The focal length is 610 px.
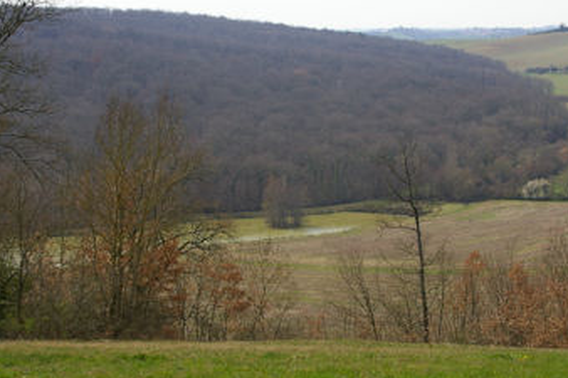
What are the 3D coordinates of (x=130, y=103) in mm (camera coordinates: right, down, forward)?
(-8976, -5024, 36469)

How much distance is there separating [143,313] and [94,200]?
20.8ft

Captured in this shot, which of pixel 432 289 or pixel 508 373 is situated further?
pixel 432 289

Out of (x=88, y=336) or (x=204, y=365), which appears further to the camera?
(x=88, y=336)

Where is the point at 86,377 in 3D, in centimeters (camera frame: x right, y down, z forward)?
(-363, 349, 1147)

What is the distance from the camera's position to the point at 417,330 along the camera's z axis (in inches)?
1616

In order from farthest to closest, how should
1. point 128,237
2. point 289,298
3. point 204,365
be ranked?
point 289,298 > point 128,237 > point 204,365

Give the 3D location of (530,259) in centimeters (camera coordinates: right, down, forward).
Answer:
(2384, 684, 5702)

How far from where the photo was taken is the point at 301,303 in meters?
54.9

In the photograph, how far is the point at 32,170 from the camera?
25429mm

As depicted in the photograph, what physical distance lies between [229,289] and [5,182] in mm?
15730

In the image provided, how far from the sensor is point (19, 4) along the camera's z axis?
84.0 feet

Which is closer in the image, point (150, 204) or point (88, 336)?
point (88, 336)

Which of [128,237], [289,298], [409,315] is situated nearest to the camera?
[128,237]

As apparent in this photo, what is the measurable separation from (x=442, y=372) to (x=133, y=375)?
19.0ft

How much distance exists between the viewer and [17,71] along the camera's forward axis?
2552cm

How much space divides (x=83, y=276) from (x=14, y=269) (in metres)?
4.67

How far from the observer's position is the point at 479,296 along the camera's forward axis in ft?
155

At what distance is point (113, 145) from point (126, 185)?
2600mm

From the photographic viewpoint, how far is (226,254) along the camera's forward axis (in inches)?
1690

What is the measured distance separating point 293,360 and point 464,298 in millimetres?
35412

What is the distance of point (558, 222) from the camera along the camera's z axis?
250 feet

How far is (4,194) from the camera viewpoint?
97.4ft
